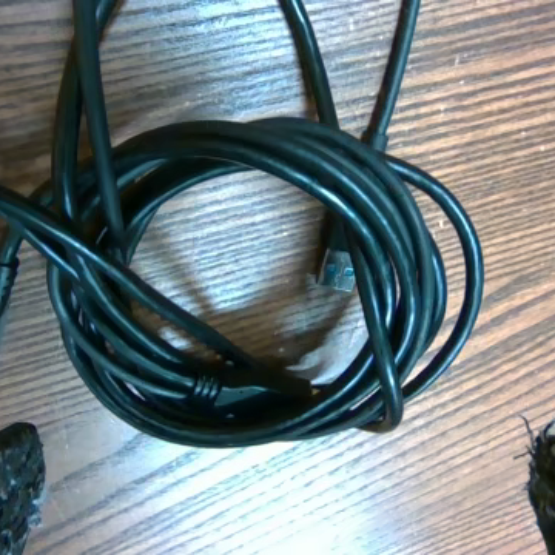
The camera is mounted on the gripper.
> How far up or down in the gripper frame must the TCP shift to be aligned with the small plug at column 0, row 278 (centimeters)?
up 1.4 cm
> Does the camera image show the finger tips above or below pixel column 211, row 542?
above
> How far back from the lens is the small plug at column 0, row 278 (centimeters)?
13.2 cm
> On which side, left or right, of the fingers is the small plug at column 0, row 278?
left
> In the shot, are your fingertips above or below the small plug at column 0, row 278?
below
